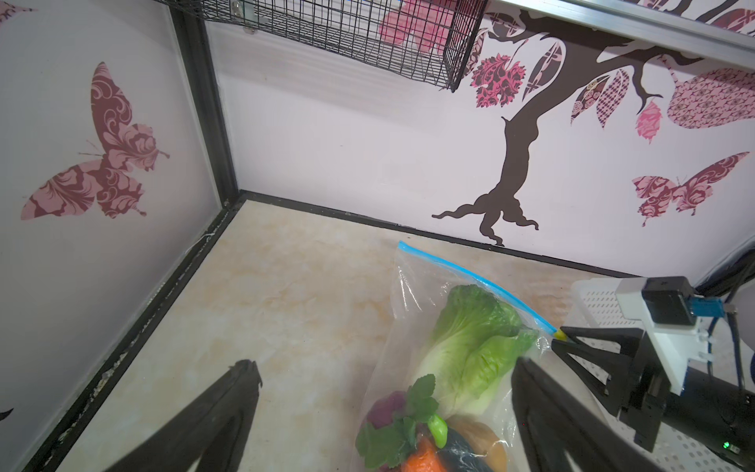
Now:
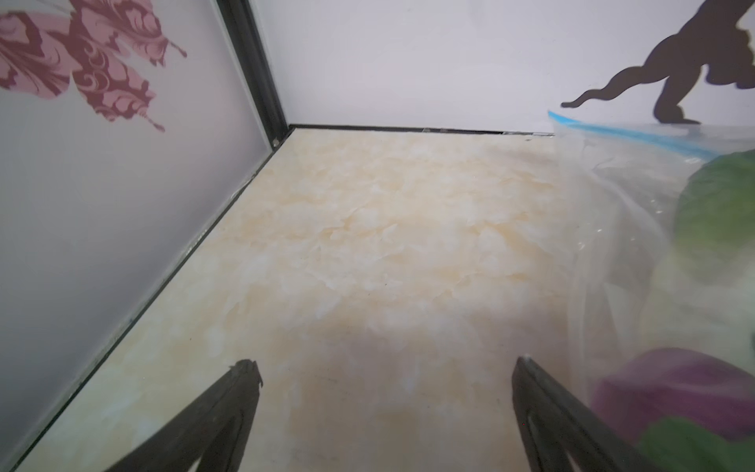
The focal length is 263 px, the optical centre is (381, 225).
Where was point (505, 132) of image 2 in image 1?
[397, 227]
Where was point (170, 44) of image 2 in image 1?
[159, 153]
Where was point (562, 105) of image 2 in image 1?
[432, 216]
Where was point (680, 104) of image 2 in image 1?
[492, 227]
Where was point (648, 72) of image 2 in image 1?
[475, 208]
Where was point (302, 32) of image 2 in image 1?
[262, 138]
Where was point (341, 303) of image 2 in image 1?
[275, 353]
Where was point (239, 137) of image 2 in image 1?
[198, 204]
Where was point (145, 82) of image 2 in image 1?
[139, 184]
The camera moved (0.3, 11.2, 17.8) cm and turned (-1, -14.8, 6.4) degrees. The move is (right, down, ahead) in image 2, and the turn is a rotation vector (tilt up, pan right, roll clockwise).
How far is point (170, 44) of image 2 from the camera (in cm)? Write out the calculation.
Match in image 1: (159, 153)
Lens distortion: small, but non-square pixels can throw off triangulation
Depth ≈ 29.7 cm
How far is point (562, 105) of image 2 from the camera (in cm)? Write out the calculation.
Match in image 1: (432, 216)
Lens distortion: small, but non-square pixels can throw off triangulation
Depth ≈ 38.4 cm
